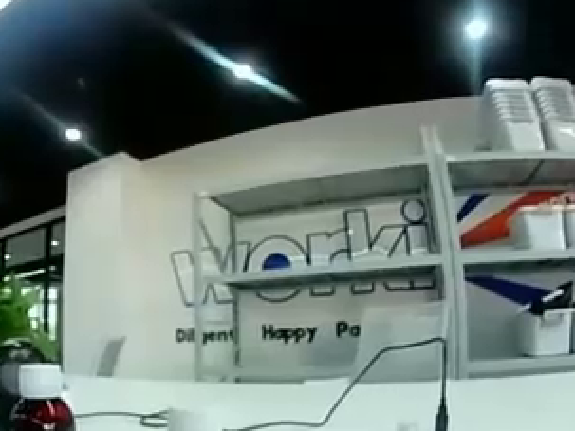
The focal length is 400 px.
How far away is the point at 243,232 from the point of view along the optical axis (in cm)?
299.8

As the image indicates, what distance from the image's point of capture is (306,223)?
9.560ft

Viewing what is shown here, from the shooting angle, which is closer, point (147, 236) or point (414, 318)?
point (414, 318)

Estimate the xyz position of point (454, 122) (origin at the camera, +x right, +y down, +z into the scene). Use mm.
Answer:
(1303, -758, 2860)

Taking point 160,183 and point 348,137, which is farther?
point 160,183

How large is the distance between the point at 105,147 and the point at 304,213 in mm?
1956

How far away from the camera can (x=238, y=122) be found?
10.991 ft

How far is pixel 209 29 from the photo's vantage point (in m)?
2.624

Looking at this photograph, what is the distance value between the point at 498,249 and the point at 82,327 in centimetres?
325.8

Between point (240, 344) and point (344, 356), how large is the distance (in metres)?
0.750

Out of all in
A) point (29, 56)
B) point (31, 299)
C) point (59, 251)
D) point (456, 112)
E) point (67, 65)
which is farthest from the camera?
point (59, 251)

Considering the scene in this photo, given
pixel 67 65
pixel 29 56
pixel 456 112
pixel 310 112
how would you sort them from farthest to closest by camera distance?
1. pixel 310 112
2. pixel 456 112
3. pixel 67 65
4. pixel 29 56

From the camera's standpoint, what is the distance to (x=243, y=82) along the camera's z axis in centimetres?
318.4

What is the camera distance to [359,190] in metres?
2.724

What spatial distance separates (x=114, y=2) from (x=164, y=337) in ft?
8.221

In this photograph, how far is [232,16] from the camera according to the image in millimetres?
2535

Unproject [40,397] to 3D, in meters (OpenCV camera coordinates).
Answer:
(-0.156, 0.114, 0.201)

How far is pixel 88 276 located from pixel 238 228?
4.369 ft

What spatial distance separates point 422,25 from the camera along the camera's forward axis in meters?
2.629

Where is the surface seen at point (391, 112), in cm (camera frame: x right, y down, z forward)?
(83.8, -81.6, 301.7)

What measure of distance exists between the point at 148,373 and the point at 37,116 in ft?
8.146

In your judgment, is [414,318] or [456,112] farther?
[456,112]

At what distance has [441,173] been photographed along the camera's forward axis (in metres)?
2.144
